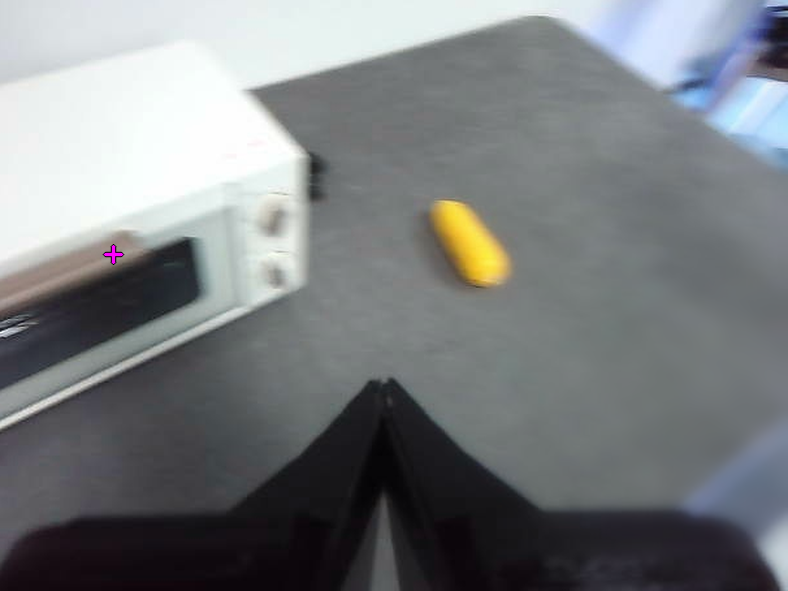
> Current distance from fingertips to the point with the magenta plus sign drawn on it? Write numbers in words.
thirty-five centimetres
